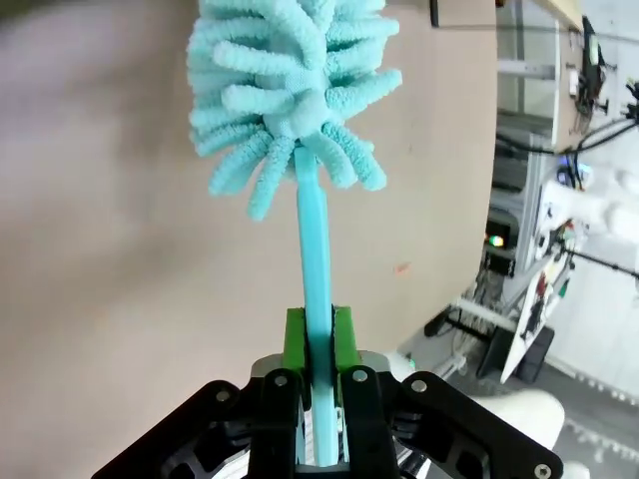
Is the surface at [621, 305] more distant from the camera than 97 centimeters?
Yes.
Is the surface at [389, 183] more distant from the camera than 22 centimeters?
Yes.
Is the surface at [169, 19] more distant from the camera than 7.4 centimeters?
Yes.
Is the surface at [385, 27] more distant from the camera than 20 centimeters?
No.
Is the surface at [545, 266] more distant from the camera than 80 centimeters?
Yes.
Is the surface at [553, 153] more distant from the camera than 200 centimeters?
No.
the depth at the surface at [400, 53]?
~30.9 centimeters.
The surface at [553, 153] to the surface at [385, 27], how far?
~132.2 centimeters.
